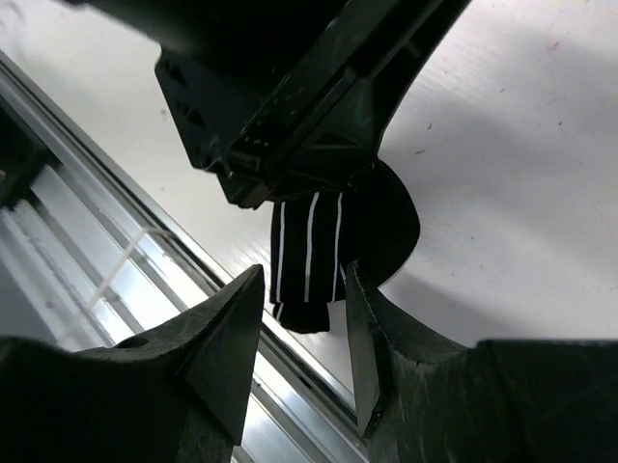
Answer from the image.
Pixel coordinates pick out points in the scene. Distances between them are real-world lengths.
direct distance the spot at x=422, y=354–the spot at x=406, y=216	0.116 m
Distance (the spot at x=499, y=310, the spot at x=104, y=247)	0.224 m
depth reading for the spot at x=104, y=247	0.235 m
measured depth of the spot at x=96, y=87	0.266 m
Euclidean the spot at x=96, y=87–the spot at x=149, y=70	0.047 m
depth order the spot at x=149, y=70 vs the spot at x=43, y=54 - farther	the spot at x=43, y=54
